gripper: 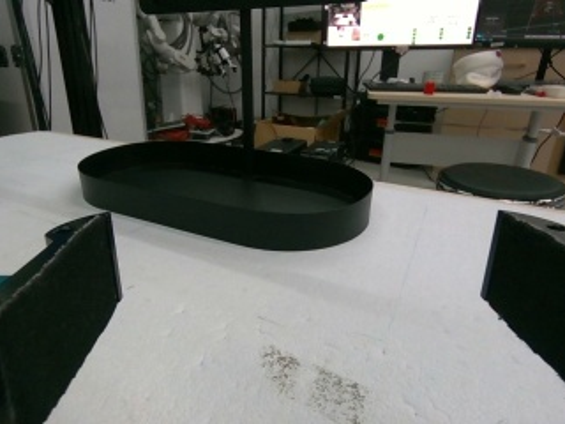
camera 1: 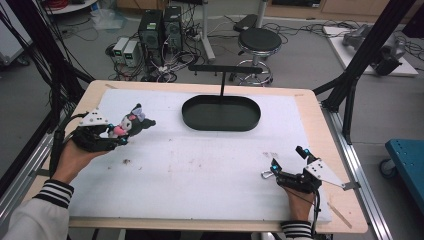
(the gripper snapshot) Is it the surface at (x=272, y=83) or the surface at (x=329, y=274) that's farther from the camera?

surface at (x=272, y=83)

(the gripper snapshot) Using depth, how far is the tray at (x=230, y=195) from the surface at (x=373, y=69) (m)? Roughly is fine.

3.0

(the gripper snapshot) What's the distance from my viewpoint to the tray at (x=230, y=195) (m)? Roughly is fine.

0.4

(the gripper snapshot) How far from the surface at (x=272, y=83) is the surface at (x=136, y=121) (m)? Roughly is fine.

1.2

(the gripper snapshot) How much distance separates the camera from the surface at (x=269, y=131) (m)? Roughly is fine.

2.6

